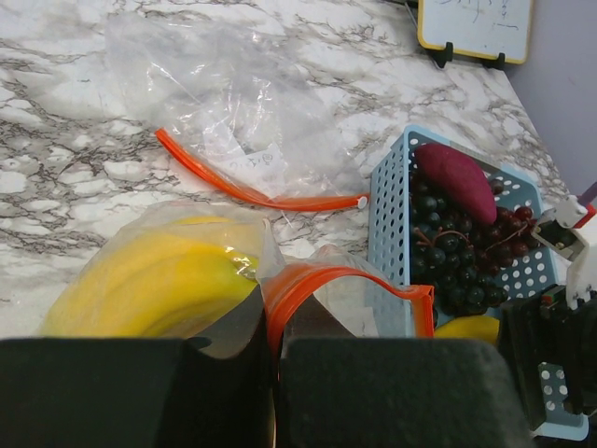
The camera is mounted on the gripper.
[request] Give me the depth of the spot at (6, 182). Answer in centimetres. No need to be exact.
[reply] ~30 centimetres.
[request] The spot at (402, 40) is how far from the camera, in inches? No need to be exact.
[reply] ~25 inches.
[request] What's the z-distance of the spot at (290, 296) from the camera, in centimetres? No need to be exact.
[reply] ~11 centimetres.
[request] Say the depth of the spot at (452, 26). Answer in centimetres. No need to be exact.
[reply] ~62 centimetres.
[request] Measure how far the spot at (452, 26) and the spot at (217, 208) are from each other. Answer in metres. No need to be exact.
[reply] ~0.54 metres.
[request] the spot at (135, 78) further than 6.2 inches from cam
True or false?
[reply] True.
